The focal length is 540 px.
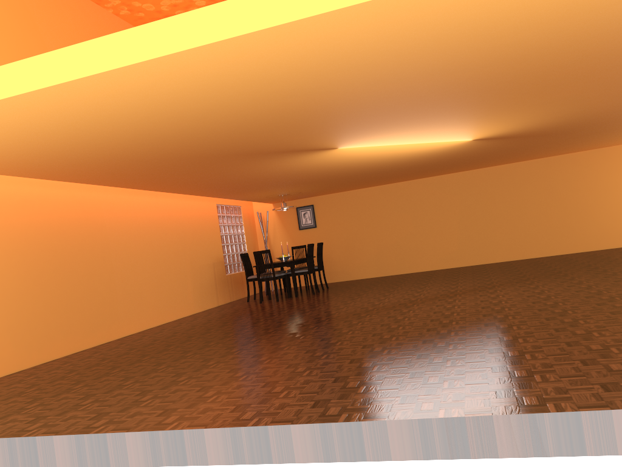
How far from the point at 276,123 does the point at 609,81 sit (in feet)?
8.76

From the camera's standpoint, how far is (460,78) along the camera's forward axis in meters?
3.58

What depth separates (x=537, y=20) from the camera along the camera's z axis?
8.88ft

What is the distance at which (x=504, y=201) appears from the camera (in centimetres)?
960

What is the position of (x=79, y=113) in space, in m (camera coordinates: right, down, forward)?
(-1.36, -0.70, 3.16)

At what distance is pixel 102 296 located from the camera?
617cm

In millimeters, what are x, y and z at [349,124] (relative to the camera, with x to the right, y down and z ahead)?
(323, -908, 4511)

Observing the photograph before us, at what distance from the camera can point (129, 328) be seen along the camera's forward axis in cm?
655

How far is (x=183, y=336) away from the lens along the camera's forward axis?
18.7ft

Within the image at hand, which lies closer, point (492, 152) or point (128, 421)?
point (128, 421)

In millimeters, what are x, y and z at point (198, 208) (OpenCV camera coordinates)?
(-1812, -408, 8710)

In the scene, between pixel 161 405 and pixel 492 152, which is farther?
pixel 492 152

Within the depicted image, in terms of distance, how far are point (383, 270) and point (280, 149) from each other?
5525 millimetres

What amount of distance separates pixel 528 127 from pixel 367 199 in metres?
4.58

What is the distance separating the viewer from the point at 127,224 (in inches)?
268

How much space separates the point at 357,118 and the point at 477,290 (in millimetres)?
2804

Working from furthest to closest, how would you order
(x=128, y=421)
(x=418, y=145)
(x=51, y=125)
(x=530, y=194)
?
(x=530, y=194), (x=418, y=145), (x=51, y=125), (x=128, y=421)

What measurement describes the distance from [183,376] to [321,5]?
2557 millimetres

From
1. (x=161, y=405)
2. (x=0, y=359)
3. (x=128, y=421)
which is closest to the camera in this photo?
(x=128, y=421)

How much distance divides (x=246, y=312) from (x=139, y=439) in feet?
15.5

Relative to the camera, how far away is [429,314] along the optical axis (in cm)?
482

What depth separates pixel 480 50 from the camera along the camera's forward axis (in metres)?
3.06

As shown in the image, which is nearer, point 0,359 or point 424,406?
point 424,406
